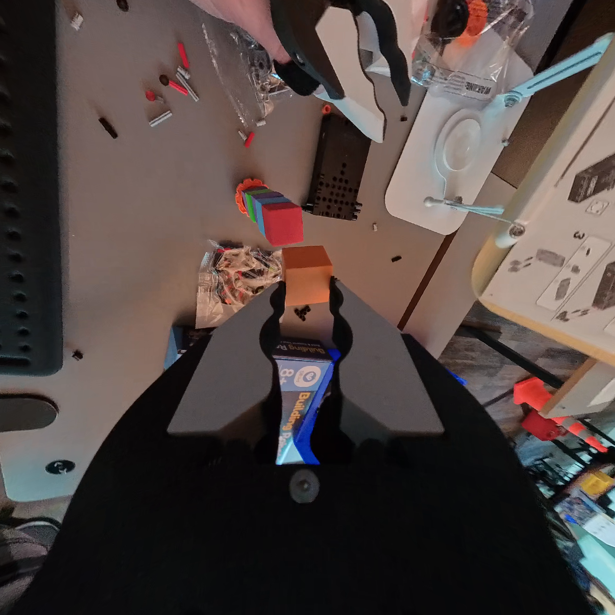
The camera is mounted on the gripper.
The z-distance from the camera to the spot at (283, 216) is 18 centimetres.
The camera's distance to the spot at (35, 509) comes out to 114 centimetres.
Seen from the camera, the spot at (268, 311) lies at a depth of 11 centimetres.
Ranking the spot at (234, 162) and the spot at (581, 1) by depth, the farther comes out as the spot at (581, 1).
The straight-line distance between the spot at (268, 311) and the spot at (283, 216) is 10 centimetres.
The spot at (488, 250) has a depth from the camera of 26 centimetres.
